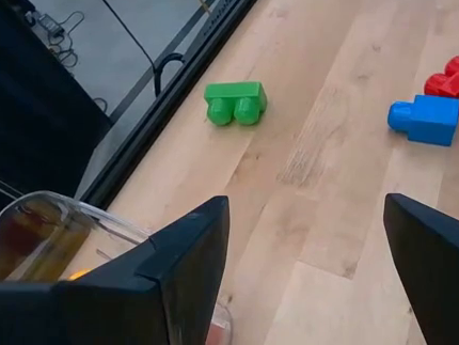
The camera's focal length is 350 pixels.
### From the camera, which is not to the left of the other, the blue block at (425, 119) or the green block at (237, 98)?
The blue block.

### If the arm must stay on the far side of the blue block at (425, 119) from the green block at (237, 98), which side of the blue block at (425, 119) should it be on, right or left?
Right.

